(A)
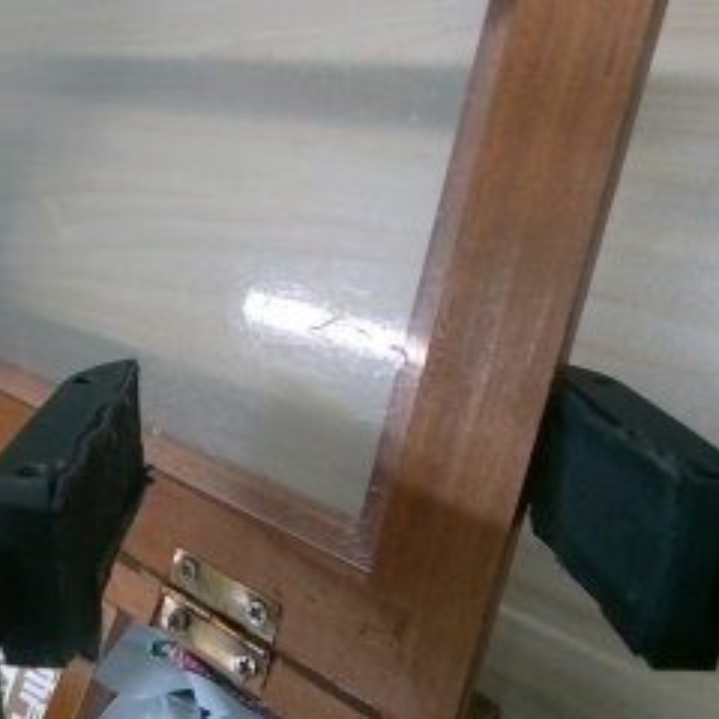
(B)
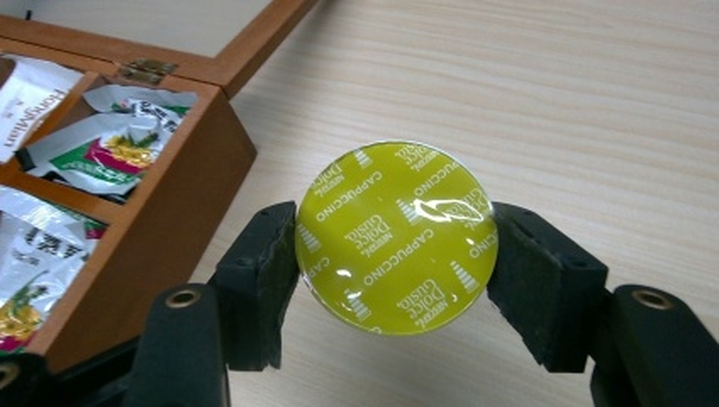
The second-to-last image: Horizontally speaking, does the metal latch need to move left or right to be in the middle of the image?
right

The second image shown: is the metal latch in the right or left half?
left

